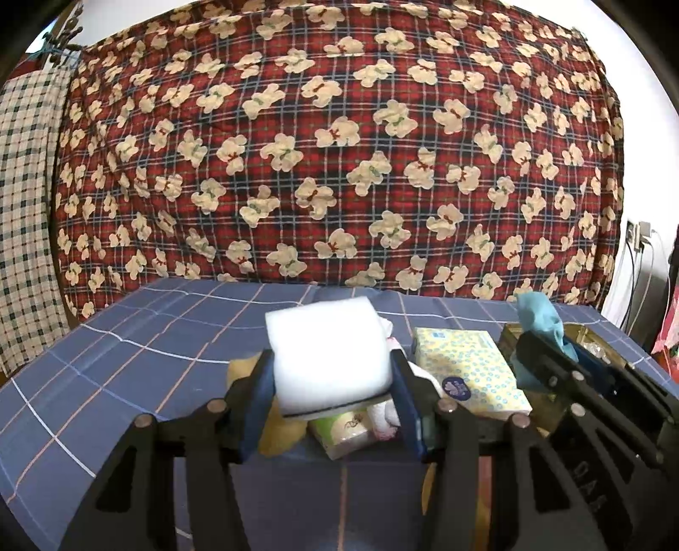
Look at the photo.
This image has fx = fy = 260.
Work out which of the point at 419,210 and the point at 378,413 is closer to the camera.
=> point at 378,413
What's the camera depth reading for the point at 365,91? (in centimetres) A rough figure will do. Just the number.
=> 36
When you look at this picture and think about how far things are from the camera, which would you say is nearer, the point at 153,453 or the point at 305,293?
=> point at 153,453
